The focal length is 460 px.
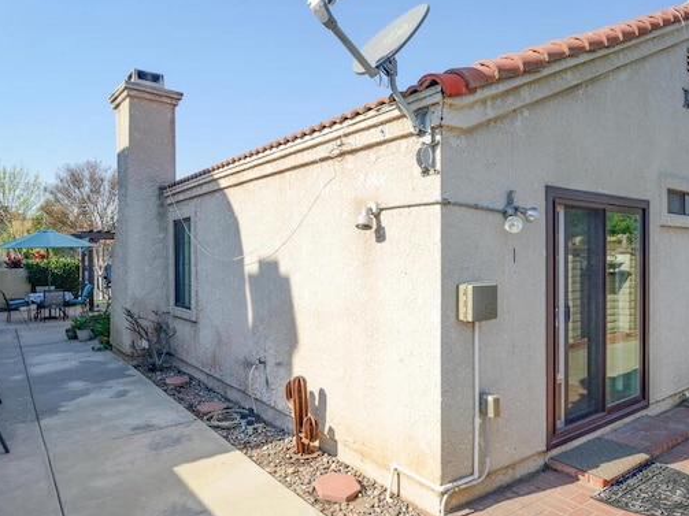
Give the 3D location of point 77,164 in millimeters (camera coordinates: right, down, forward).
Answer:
(-19487, -6794, 33570)

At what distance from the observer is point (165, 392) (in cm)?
801

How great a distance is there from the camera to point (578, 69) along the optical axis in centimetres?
512

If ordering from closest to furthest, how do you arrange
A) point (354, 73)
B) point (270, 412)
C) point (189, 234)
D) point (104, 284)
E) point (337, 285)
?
point (354, 73) → point (337, 285) → point (270, 412) → point (189, 234) → point (104, 284)

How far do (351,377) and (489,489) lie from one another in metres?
1.71

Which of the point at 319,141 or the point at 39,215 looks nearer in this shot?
the point at 319,141

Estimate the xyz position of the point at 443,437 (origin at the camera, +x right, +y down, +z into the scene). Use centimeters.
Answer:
(85, 155, 400)

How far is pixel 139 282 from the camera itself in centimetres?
986

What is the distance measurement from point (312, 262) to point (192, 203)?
4378 millimetres

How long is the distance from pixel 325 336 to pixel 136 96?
736cm

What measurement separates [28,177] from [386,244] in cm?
3916

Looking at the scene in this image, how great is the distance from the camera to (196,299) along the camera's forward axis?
8764 mm

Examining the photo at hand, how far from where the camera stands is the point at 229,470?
5.02 metres

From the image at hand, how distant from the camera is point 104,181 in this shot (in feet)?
109

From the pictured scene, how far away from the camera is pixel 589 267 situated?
216 inches

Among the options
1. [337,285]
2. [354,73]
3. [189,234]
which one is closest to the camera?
[354,73]

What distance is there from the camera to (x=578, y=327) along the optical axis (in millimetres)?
5407

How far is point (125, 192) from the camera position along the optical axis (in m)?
9.82

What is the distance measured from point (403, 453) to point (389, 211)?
231 cm

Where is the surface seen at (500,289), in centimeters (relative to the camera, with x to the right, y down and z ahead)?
(151, 30, 446)

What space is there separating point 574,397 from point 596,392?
400 mm

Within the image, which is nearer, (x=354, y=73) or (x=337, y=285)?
(x=354, y=73)

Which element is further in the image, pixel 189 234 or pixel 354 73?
pixel 189 234
